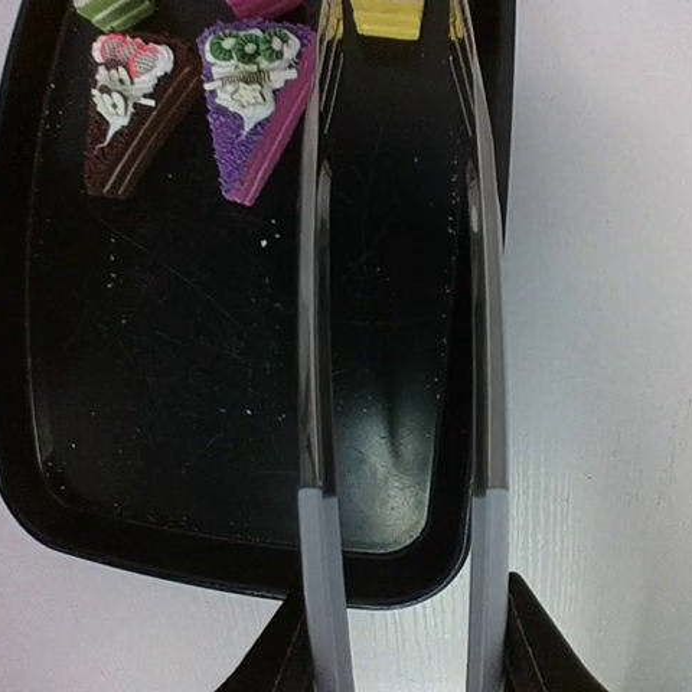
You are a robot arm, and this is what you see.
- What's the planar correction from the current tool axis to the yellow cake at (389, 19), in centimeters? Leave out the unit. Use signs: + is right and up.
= -0.7, 13.0
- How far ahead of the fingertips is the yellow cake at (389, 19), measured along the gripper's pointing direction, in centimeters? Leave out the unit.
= 14.9
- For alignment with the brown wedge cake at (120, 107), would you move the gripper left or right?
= left
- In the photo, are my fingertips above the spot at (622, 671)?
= yes
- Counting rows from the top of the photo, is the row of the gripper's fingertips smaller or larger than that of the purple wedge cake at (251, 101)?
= larger
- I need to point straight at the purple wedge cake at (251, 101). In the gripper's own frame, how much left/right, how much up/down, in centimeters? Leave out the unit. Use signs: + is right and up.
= -5.6, 9.7
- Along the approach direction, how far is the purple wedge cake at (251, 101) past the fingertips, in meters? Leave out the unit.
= 0.119
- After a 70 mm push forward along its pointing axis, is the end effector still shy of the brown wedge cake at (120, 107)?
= yes
